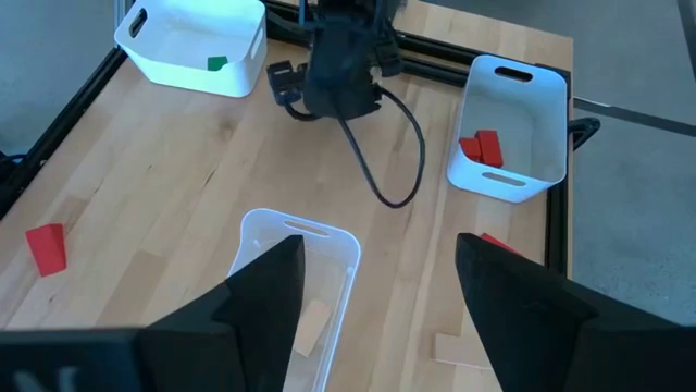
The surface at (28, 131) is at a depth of 58.0 in.
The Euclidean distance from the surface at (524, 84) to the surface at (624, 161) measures 51.3 in.
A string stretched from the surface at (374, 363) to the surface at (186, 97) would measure 19.0 in.
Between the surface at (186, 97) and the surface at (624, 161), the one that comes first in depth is the surface at (186, 97).
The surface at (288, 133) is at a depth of 21.6 in.
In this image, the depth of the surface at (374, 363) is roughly 16.4 in.
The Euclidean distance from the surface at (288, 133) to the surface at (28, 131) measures 61.7 in.
